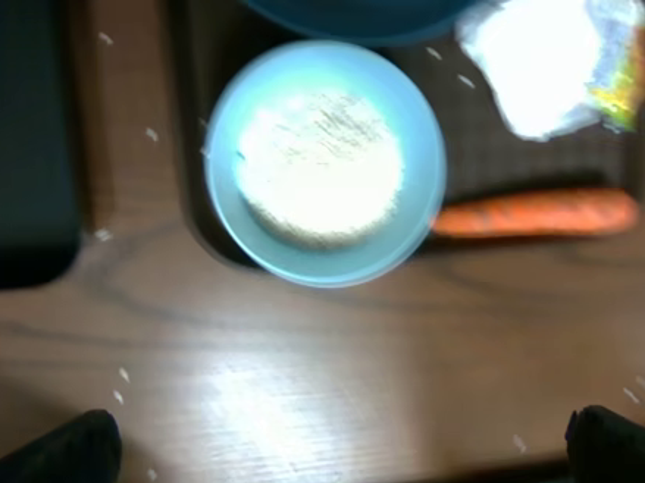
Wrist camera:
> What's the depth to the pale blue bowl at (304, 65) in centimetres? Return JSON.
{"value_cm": 24}
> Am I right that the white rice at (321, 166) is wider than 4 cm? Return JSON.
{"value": true}
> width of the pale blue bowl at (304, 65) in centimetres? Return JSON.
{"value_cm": 13}
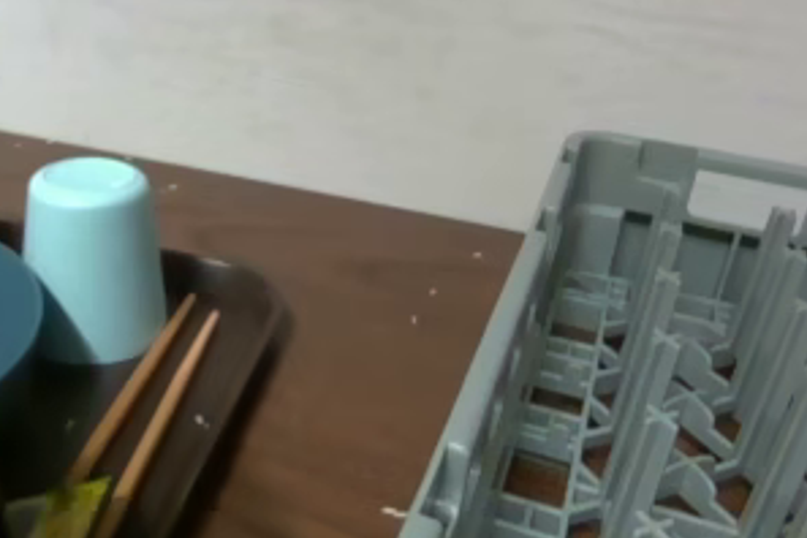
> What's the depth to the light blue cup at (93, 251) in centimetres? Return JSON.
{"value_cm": 41}
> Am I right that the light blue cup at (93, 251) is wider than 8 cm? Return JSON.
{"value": false}
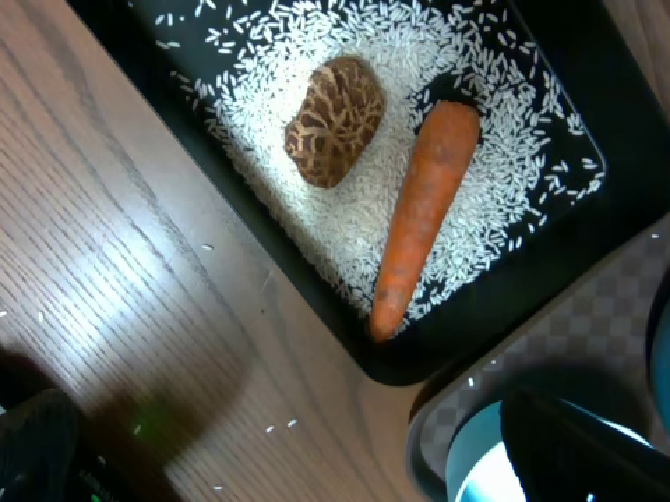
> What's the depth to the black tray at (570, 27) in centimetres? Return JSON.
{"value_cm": 21}
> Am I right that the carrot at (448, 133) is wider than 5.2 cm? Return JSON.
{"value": false}
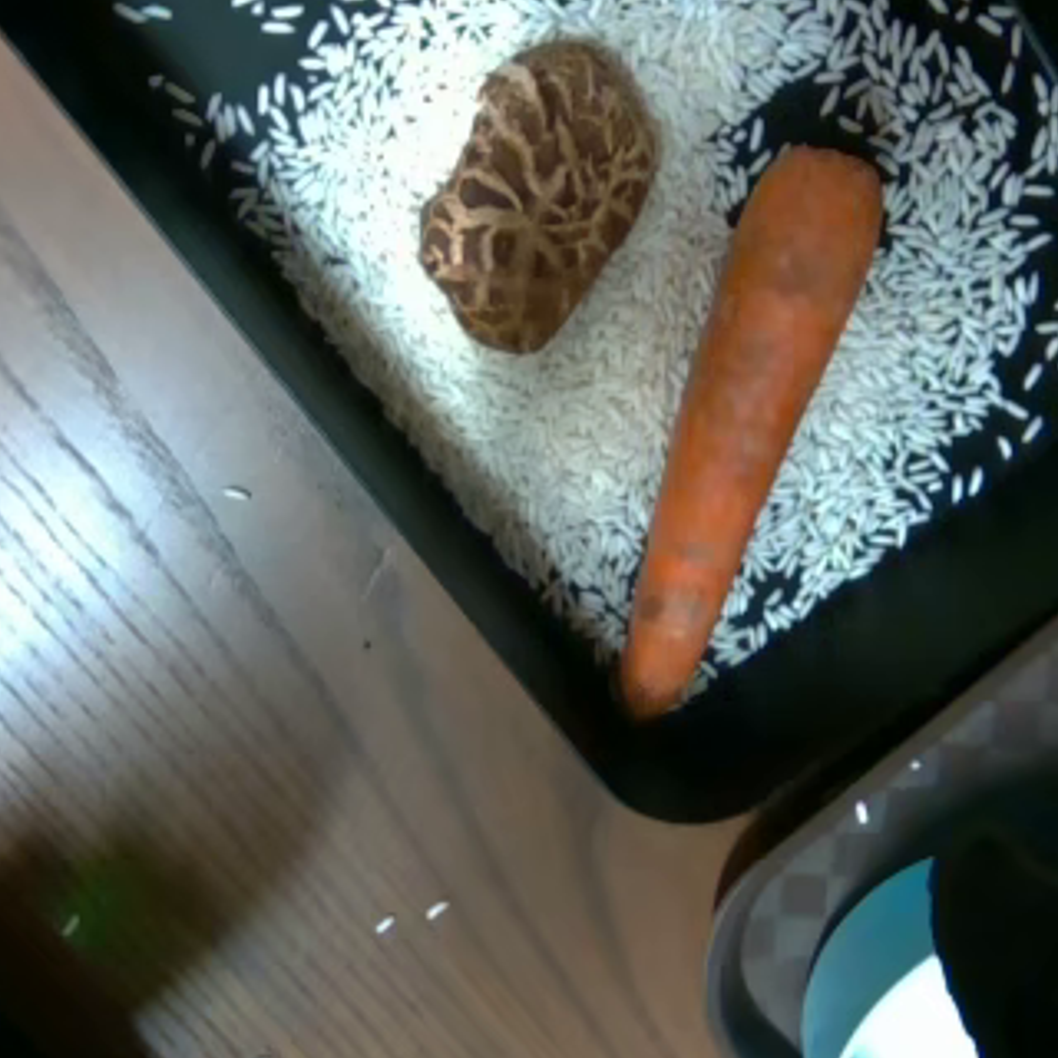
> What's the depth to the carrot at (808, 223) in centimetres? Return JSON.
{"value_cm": 22}
